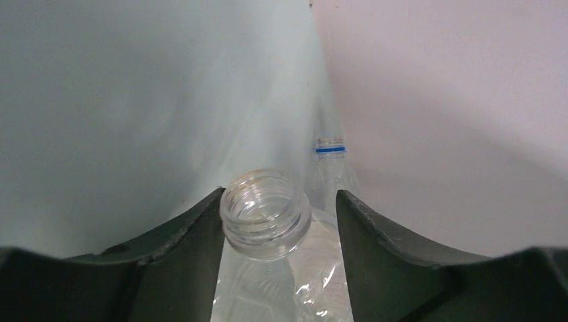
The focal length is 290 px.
### How far does the camera sit from the spot at pixel column 133, row 235, in centimetres? Just the number.
11.8

### the depth at the spot at pixel column 124, row 258, in centimetres? Just the number.
6.6

### Determine whether the spot at pixel column 148, row 50 is positioned farther from the camera than the spot at pixel column 386, row 294. (yes/no)
yes

